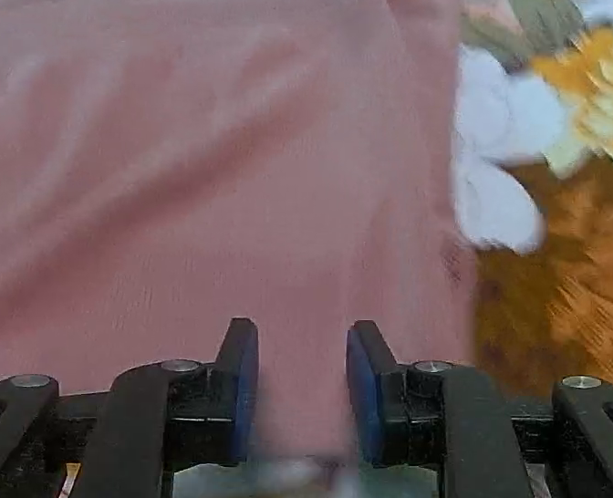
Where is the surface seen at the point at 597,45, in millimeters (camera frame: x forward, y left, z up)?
(297, -142, 96)

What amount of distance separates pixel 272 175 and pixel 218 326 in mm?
68

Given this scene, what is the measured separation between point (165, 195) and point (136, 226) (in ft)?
0.05

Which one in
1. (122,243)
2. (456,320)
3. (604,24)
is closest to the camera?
(456,320)

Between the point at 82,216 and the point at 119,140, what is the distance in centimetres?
4.3

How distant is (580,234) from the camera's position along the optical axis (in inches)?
8.89

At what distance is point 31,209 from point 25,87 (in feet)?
0.27

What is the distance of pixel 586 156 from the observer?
9.85 inches

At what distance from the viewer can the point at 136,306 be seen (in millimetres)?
221

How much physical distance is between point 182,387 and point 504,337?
0.13 m

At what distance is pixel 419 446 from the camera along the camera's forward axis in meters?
0.10

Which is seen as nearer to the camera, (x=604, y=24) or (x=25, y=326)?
(x=25, y=326)

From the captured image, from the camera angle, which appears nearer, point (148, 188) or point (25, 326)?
point (25, 326)

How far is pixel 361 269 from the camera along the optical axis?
0.22 m

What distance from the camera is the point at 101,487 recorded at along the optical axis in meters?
0.07

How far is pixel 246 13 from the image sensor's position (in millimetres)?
334

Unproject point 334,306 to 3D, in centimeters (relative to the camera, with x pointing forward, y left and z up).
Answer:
(21.3, -0.9, -1.8)

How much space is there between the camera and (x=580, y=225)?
8.98 inches

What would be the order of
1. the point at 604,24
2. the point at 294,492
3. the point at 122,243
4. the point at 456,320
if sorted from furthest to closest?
the point at 604,24 → the point at 122,243 → the point at 456,320 → the point at 294,492

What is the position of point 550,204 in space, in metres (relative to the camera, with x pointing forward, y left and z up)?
(0.237, -0.089, 0.015)

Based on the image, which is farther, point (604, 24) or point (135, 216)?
point (604, 24)

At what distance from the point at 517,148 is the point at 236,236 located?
0.12 meters

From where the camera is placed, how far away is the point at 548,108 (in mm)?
271
